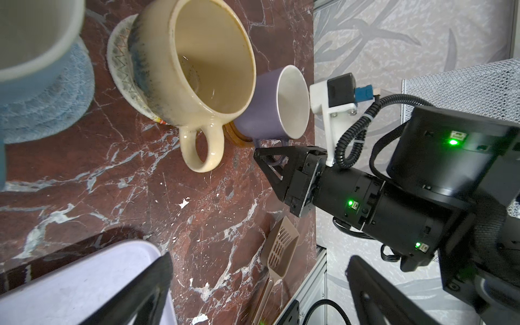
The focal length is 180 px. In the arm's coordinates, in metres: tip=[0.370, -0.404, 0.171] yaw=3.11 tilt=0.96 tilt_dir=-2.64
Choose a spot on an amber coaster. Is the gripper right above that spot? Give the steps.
Amber coaster: pixel (233, 137)
Going straight down, the gripper lands at: (140, 210)
Gap right in the image ≈ 0.120 m
Gap up in the image ≈ 0.080 m
Image right, in the arm's axes = (cos(yaw), sin(yaw)) = (cos(3.11), sin(3.11)) = (-1.000, 0.032)
Image up, in the arm's axes = (-sin(yaw), cos(yaw)) = (-0.032, -1.000)
Move = gap right × image right + gap up × image up = 0.120 × (-1.000, 0.032) + 0.080 × (-0.032, -1.000) = (-0.123, -0.076) m
Goal = tip + move = (0.370, -0.404) + (-0.123, -0.076) = (0.247, -0.480) m
Distance to move = √((-0.123)² + (-0.076)²) = 0.145 m
Lined up (within 0.02 m)? 0.145 ≥ 0.02, so no
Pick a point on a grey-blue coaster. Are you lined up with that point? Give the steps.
Grey-blue coaster: pixel (56, 113)
Going straight down, the gripper lands at: (140, 210)
Gap right in the image ≈ -0.059 m
Gap up in the image ≈ 0.084 m
Image right, in the arm's axes = (cos(yaw), sin(yaw)) = (cos(3.11), sin(3.11)) = (-1.000, 0.032)
Image up, in the arm's axes = (-sin(yaw), cos(yaw)) = (-0.032, -1.000)
Move = gap right × image right + gap up × image up = -0.059 × (-1.000, 0.032) + 0.084 × (-0.032, -1.000) = (0.056, -0.086) m
Goal = tip + move = (0.370, -0.404) + (0.056, -0.086) = (0.426, -0.490) m
Distance to move = √(0.056² + (-0.086)²) = 0.103 m
Lined up (within 0.02 m)? 0.103 ≥ 0.02, so no
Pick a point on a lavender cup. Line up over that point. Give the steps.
Lavender cup: pixel (270, 113)
Going straight down, the gripper lands at: (140, 210)
Gap right in the image ≈ 0.113 m
Gap up in the image ≈ 0.103 m
Image right, in the arm's axes = (cos(yaw), sin(yaw)) = (cos(3.11), sin(3.11)) = (-1.000, 0.032)
Image up, in the arm's axes = (-sin(yaw), cos(yaw)) = (-0.032, -1.000)
Move = gap right × image right + gap up × image up = 0.113 × (-1.000, 0.032) + 0.103 × (-0.032, -1.000) = (-0.116, -0.099) m
Goal = tip + move = (0.370, -0.404) + (-0.116, -0.099) = (0.254, -0.503) m
Distance to move = √((-0.116)² + (-0.099)²) = 0.153 m
Already lined up (within 0.02 m)? 0.153 ≥ 0.02, so no
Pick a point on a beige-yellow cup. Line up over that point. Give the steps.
Beige-yellow cup: pixel (197, 64)
Going straight down, the gripper lands at: (140, 210)
Gap right in the image ≈ 0.050 m
Gap up in the image ≈ 0.152 m
Image right, in the arm's axes = (cos(yaw), sin(yaw)) = (cos(3.11), sin(3.11)) = (-1.000, 0.032)
Image up, in the arm's axes = (-sin(yaw), cos(yaw)) = (-0.032, -1.000)
Move = gap right × image right + gap up × image up = 0.050 × (-1.000, 0.032) + 0.152 × (-0.032, -1.000) = (-0.055, -0.150) m
Goal = tip + move = (0.370, -0.404) + (-0.055, -0.150) = (0.315, -0.554) m
Distance to move = √((-0.055)² + (-0.150)²) = 0.160 m
Already lined up (within 0.02 m)? 0.160 ≥ 0.02, so no
